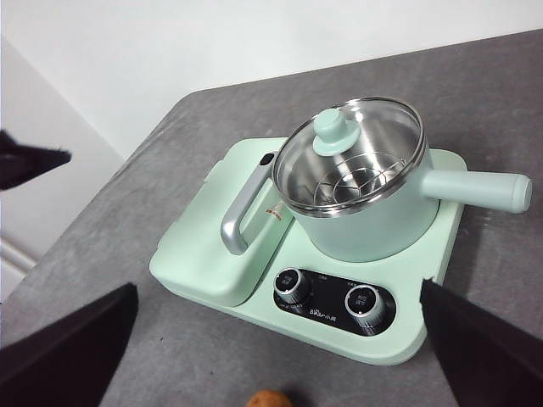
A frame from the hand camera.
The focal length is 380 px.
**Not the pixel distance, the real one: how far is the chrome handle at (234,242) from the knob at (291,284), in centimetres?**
8.1 centimetres

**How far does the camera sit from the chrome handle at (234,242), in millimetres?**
427 millimetres

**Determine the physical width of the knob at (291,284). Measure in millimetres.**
37 millimetres

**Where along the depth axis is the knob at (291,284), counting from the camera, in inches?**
15.5 inches

